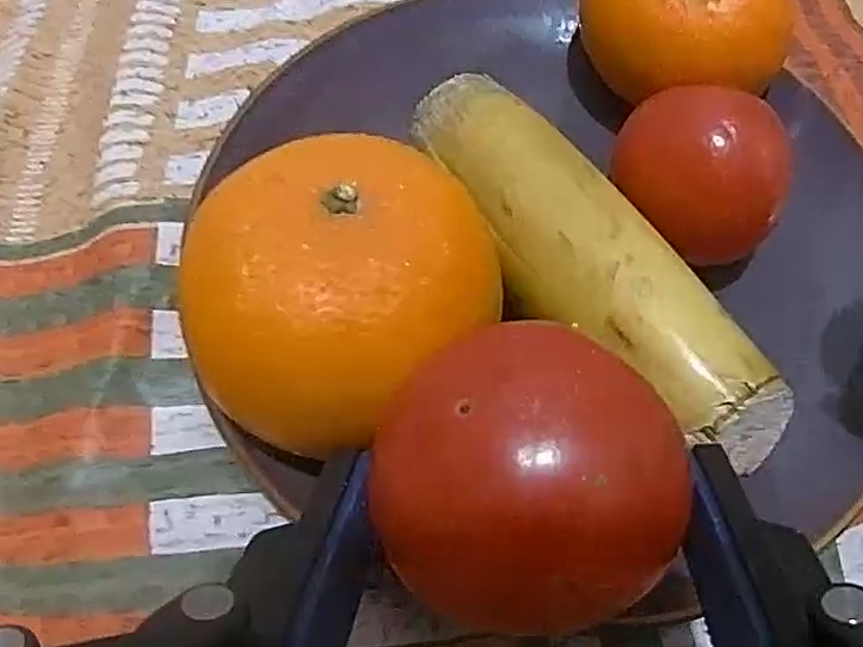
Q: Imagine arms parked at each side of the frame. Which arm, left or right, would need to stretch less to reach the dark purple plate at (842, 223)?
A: right
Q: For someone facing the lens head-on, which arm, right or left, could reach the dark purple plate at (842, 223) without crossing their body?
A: left
